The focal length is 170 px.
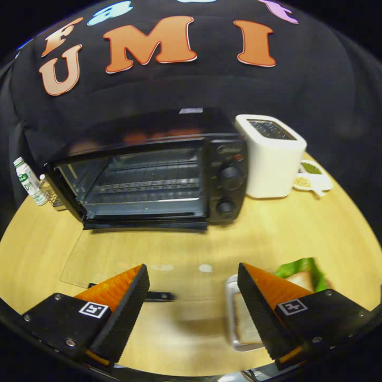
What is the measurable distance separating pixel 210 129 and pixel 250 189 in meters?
0.197

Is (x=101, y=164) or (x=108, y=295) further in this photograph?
(x=101, y=164)

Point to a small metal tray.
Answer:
(232,312)

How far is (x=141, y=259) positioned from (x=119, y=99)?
0.652 metres

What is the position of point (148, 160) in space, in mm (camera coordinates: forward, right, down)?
(447, -113, -92)

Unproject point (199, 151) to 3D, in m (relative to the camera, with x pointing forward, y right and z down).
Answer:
(0.218, 0.011, -0.058)

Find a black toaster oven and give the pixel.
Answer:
(163, 175)

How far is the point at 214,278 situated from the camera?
0.810 ft

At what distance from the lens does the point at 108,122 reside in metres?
0.334

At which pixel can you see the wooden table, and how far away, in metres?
(312,233), 0.290 metres

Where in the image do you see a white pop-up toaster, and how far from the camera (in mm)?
(270, 159), 302 mm

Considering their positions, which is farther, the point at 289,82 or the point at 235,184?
the point at 289,82

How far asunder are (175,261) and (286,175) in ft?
0.955

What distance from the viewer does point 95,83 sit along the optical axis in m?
0.488

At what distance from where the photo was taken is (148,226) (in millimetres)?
307

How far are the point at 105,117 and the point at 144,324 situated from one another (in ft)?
2.597

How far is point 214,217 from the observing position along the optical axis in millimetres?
303

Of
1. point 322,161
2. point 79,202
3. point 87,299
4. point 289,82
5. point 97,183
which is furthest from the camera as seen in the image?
point 322,161

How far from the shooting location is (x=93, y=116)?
607 millimetres

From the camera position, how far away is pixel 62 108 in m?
0.553

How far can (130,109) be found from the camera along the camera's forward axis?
593mm

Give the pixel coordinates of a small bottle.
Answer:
(29, 180)
